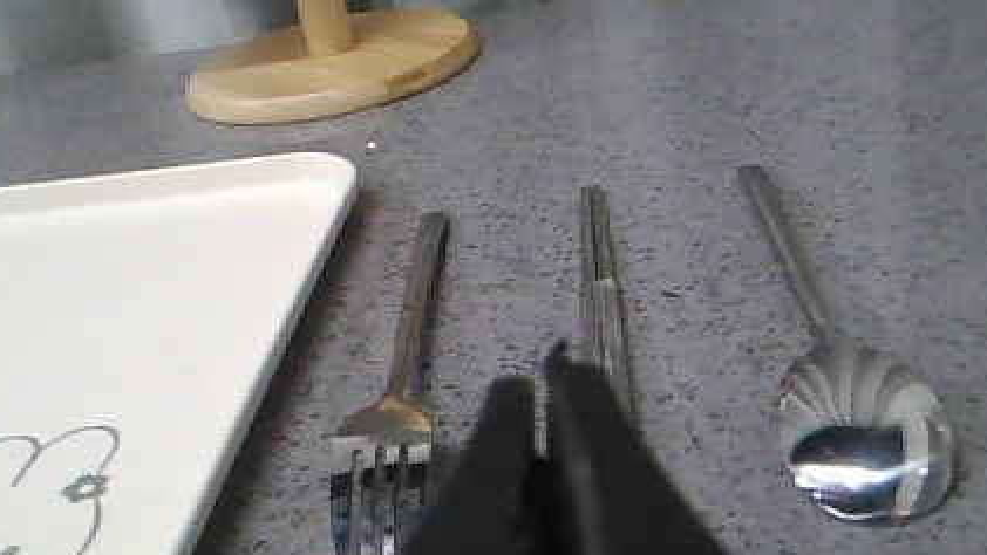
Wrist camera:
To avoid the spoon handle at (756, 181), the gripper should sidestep left.
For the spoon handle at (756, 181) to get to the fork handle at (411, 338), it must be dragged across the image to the left.
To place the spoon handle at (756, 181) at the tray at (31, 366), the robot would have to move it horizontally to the left in the image.
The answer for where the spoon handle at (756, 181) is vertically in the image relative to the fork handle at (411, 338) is up.
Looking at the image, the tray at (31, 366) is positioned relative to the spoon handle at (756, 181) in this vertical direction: down.
